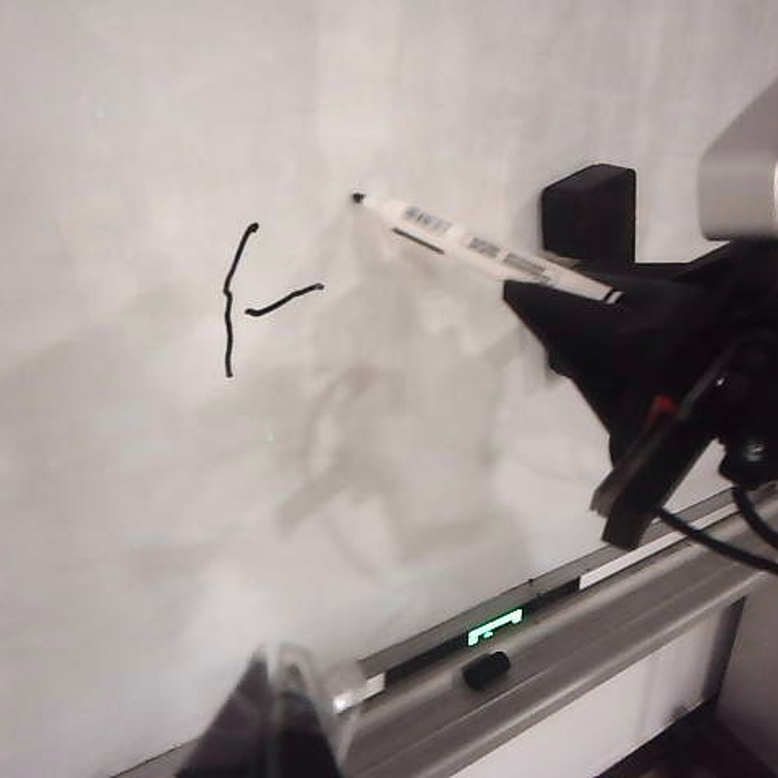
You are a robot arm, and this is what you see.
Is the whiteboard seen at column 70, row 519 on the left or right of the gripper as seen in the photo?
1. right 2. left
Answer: 2.
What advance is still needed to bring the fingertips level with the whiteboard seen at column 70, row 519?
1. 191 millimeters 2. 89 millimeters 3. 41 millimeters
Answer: 1.
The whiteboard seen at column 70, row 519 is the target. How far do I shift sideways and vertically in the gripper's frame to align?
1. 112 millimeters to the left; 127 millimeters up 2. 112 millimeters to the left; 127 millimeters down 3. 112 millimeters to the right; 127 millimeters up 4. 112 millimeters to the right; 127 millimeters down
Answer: 2.
